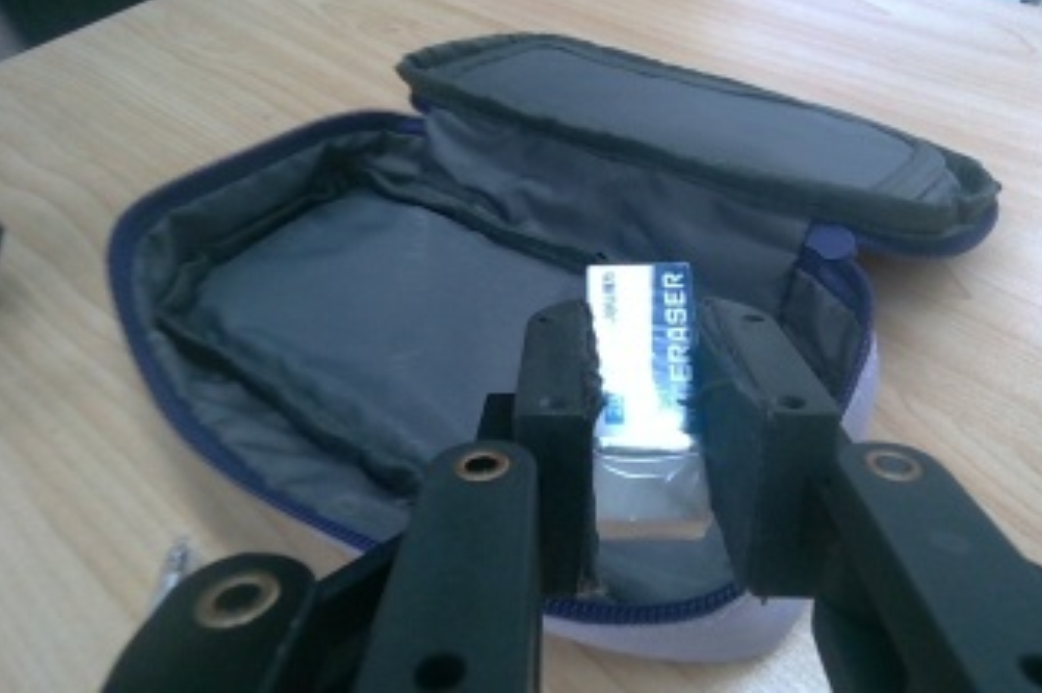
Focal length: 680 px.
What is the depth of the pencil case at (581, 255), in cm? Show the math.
Real size ≈ 27.1 cm
Opposite edges: (134, 359), (976, 164)
Size in pixels = √((976 - 134)² + (359 - 164)²) = 864 px
Depth = focal length · real size / size in pixels = 680 · 27.1 / 864 = 21.3 cm
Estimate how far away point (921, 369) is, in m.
0.204
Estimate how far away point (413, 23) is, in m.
0.372
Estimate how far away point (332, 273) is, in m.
0.233
